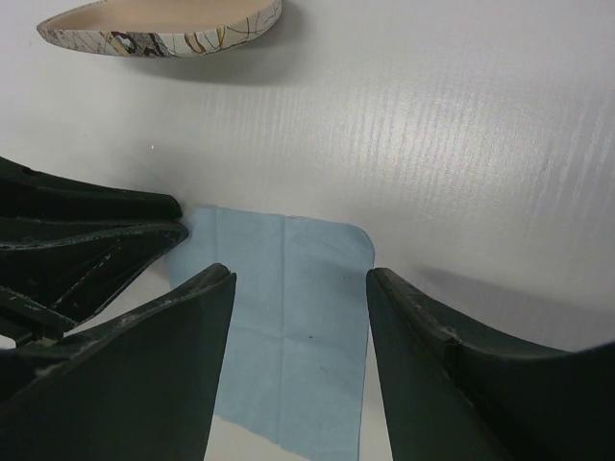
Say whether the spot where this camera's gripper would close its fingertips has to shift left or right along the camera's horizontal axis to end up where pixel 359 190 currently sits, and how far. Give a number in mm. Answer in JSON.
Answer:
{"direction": "right", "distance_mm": 29}

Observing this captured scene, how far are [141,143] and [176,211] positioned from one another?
6.0cm

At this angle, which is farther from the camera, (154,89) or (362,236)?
(154,89)

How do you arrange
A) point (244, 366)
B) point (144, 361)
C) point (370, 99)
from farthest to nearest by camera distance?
point (244, 366) → point (370, 99) → point (144, 361)

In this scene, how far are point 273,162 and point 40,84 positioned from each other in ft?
0.840

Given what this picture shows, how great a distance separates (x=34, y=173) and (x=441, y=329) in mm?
221

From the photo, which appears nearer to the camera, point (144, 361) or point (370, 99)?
point (144, 361)

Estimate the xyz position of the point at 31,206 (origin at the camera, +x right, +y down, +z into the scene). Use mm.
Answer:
(-146, -11, 200)

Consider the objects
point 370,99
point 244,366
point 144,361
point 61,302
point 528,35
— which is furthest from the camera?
point 244,366

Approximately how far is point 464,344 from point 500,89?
0.390ft

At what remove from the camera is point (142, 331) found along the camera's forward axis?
0.081 meters

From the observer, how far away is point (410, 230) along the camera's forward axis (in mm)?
172

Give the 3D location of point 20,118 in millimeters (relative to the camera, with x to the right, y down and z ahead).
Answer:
(-263, -101, 345)

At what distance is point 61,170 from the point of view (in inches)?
12.46

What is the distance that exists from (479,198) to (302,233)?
0.088 meters

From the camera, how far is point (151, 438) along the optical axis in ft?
0.244

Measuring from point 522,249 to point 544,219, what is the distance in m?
0.014

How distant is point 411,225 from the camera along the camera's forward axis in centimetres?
17.1

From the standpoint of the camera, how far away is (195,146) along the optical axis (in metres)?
0.236

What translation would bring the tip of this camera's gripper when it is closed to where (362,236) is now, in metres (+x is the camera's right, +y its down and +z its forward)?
(0.031, -0.014, 0.035)

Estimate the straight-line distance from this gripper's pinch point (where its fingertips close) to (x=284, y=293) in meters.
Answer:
0.064

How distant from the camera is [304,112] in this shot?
19.5 centimetres

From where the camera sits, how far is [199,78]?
22.9cm

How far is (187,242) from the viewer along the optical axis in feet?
0.807

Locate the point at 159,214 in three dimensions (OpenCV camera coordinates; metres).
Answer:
(-0.092, -0.008, 0.237)

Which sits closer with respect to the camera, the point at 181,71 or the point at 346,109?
the point at 346,109

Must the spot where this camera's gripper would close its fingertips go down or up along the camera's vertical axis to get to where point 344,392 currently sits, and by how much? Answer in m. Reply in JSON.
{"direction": "down", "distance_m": 0.068}
